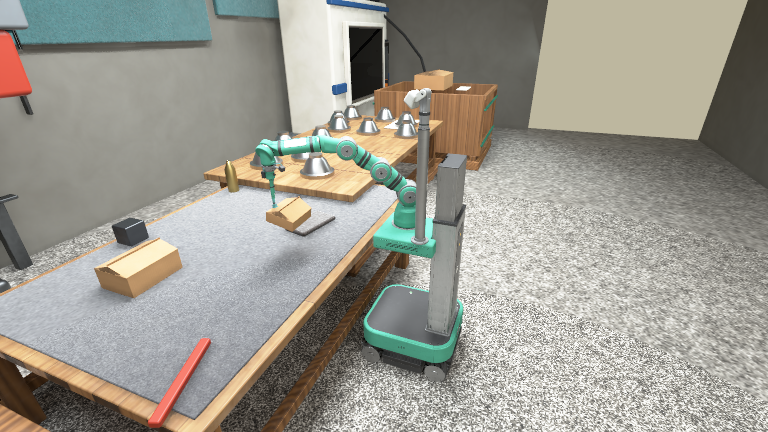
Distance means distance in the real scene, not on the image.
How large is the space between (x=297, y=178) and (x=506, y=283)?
1.865 metres

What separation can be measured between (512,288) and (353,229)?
4.686ft

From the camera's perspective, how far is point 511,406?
201.5cm

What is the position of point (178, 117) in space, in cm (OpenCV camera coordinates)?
(-254.3, -121.9, 465.2)

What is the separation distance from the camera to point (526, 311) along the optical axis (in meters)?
2.703

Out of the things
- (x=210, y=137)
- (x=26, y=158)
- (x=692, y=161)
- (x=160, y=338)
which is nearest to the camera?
(x=160, y=338)

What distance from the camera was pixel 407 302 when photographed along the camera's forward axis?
7.865 feet

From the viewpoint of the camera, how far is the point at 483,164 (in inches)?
226.85

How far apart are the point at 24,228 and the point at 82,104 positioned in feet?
4.140

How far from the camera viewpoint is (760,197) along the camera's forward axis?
14.861ft

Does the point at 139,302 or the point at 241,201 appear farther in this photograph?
the point at 241,201

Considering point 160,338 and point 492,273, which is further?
point 492,273

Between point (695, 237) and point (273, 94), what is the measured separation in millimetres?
5950

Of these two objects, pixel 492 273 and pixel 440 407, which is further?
pixel 492 273

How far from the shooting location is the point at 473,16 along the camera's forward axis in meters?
7.338

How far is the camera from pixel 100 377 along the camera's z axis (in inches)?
52.66

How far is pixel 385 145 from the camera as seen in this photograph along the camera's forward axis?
3851mm

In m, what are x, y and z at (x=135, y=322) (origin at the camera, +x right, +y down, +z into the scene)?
(-1.053, 0.451, 1.593)

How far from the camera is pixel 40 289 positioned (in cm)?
180.7

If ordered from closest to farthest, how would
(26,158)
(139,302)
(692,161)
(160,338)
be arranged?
1. (160,338)
2. (139,302)
3. (26,158)
4. (692,161)

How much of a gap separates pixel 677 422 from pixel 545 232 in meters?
2.058

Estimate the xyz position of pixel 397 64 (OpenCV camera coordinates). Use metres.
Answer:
(0.296, -3.325, 8.251)

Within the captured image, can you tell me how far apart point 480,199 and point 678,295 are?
2154 millimetres
